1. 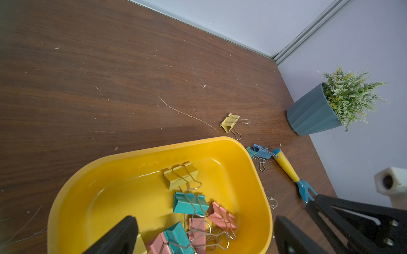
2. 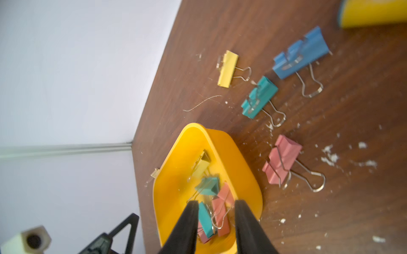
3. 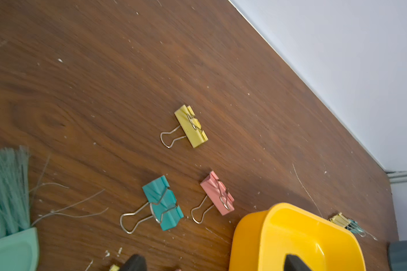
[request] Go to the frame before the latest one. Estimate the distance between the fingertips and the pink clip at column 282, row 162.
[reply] Roughly 11.5cm.
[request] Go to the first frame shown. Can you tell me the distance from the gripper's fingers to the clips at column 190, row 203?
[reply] Roughly 12.5cm.
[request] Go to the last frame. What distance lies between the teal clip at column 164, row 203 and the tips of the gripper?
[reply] Roughly 12.8cm.
